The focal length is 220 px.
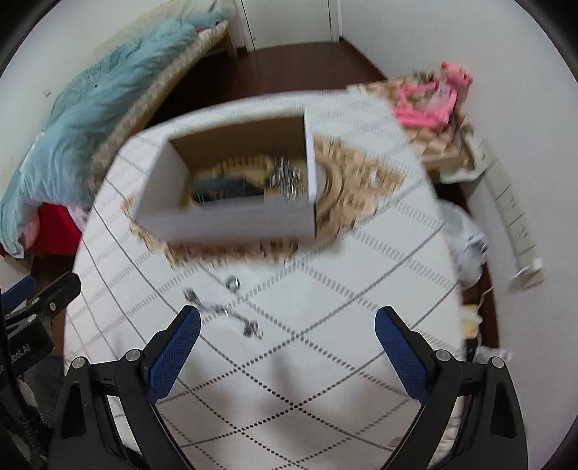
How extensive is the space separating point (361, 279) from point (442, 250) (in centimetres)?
10.0

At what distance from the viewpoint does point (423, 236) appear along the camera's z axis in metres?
0.207

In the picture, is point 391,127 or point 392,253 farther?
point 391,127

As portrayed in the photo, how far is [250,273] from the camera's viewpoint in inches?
8.58

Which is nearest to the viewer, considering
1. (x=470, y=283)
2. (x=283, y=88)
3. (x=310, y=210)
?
(x=310, y=210)

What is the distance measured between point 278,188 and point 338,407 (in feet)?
0.771

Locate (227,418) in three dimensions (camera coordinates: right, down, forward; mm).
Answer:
(-57, 166, 162)

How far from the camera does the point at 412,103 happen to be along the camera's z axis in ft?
1.991

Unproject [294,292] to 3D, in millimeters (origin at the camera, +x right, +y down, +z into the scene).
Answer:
(7, 43, 205)

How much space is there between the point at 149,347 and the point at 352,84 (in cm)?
153.3

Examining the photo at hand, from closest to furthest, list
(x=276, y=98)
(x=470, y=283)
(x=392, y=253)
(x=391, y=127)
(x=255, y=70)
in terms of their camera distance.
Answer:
(x=392, y=253) → (x=391, y=127) → (x=276, y=98) → (x=470, y=283) → (x=255, y=70)

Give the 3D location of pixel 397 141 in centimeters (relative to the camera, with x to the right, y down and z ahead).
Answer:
(15.7, -14.8, 26.3)

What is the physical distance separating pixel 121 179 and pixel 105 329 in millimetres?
274

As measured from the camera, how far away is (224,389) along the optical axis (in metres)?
0.175

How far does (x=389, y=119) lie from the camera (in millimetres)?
283

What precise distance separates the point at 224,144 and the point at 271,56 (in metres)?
1.968

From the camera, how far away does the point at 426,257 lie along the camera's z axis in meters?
0.198

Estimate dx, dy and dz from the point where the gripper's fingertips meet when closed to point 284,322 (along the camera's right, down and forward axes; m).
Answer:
(-0.003, 0.033, 0.066)

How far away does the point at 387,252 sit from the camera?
0.207 meters

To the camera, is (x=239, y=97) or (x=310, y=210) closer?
(x=310, y=210)

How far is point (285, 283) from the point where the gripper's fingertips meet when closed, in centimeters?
8.0

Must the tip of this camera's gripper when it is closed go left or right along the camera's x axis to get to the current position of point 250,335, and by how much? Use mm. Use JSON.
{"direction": "left", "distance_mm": 35}

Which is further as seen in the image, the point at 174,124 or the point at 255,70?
the point at 255,70

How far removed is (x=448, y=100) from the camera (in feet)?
1.427

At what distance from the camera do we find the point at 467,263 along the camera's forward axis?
0.451 metres

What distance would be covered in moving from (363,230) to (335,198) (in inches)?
1.92

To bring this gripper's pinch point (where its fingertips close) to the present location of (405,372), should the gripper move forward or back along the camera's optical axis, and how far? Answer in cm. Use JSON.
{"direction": "back", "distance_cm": 5.9}
